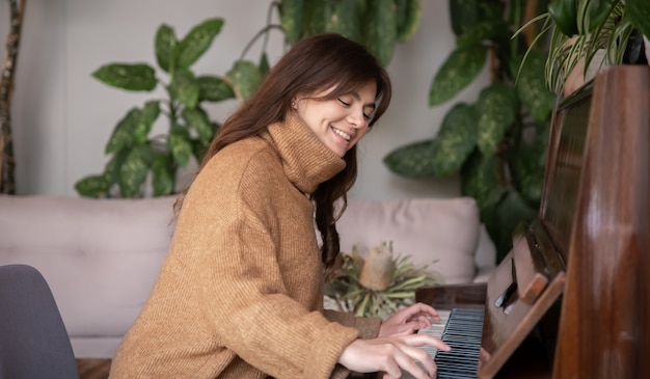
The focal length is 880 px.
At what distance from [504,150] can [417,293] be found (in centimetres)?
201

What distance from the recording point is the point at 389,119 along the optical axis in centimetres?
441

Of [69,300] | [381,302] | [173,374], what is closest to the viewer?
[173,374]

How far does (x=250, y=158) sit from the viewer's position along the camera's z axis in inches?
61.3

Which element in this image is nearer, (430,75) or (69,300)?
(69,300)

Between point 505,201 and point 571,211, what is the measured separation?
2466 millimetres

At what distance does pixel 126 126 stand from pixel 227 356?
2459 millimetres

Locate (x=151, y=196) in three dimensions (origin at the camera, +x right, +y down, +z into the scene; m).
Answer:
(-0.83, 0.03, 4.20)

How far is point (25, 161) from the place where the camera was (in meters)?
4.47

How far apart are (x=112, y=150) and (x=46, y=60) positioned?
3.12 ft

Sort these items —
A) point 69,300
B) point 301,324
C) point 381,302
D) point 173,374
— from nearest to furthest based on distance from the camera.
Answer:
1. point 301,324
2. point 173,374
3. point 381,302
4. point 69,300

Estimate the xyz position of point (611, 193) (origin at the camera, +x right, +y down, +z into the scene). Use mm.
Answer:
(325, 5, 1000)

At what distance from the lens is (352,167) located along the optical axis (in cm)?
202

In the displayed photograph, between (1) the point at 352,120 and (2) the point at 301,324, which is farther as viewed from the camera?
(1) the point at 352,120

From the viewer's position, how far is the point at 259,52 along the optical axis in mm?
4441

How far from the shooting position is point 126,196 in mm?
3742

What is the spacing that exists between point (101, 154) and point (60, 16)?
0.72 metres

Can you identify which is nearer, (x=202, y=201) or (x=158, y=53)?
(x=202, y=201)

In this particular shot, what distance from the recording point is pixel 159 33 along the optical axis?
386 cm

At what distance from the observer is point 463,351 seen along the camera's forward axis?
4.71 ft

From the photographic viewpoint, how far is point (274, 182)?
1593mm

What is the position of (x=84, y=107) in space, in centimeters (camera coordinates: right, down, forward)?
(-122, -42, 446)

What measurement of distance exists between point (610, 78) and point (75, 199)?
265cm
